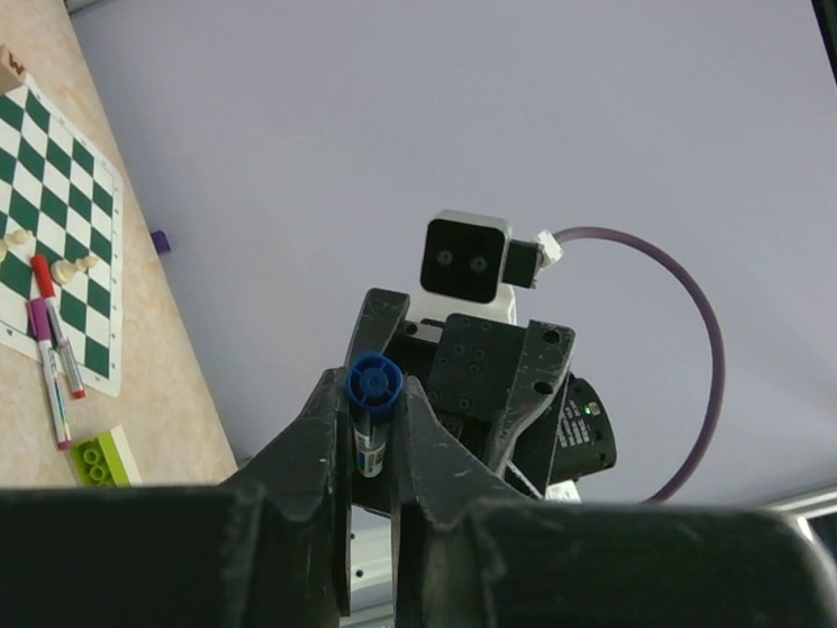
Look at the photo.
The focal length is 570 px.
(1) In the real world, how wide is the blue cap @ (374, 385) (millimetres)? Tell me briefly.
Solution: Best guess: 12 millimetres.
(2) Which of these two is further from the camera: the blue cap @ (374, 385), the marker @ (39, 317)? Tell me briefly.
Solution: The marker, I'd say.
(3) Could you tell me how far apart the blue cap @ (374, 385) and the marker @ (39, 317) really are (millimetres)? Tell me briefly.
Solution: approx 488 millimetres
